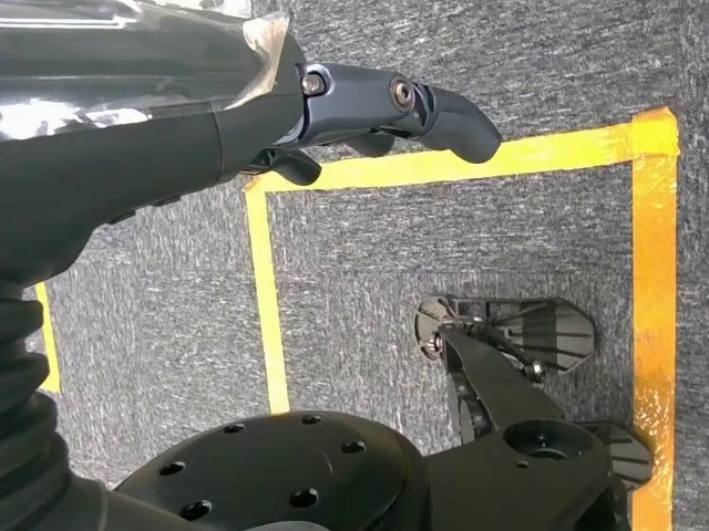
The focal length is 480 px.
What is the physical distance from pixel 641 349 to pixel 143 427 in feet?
1.342

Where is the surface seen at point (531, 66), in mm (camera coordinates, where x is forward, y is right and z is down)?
(251, 95, -107)

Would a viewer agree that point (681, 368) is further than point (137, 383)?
No

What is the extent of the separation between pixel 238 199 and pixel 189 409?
186mm

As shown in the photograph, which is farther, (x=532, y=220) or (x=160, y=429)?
(x=160, y=429)

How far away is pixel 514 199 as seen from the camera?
0.862 ft

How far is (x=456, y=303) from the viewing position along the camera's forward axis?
28.0cm

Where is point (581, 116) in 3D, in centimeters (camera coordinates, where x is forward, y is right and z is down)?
(24.2, 11.8, -7.8)

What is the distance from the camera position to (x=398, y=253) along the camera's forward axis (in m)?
0.300

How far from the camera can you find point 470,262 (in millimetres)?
279

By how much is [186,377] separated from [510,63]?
339mm

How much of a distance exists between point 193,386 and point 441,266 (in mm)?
241

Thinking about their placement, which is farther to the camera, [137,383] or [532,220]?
[137,383]

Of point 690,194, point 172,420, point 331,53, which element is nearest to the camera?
point 690,194

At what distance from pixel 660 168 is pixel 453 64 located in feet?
0.406

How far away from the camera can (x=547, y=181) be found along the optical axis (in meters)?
0.253

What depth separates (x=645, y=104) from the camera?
228 mm

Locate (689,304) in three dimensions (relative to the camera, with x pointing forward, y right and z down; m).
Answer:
(0.228, 0.167, 0.020)

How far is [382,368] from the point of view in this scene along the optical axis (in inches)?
12.39

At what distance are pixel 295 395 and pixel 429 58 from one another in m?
0.245

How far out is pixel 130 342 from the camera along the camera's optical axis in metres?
0.435

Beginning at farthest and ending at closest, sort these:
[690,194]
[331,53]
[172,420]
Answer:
[172,420] > [331,53] > [690,194]

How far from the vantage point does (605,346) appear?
24.8cm
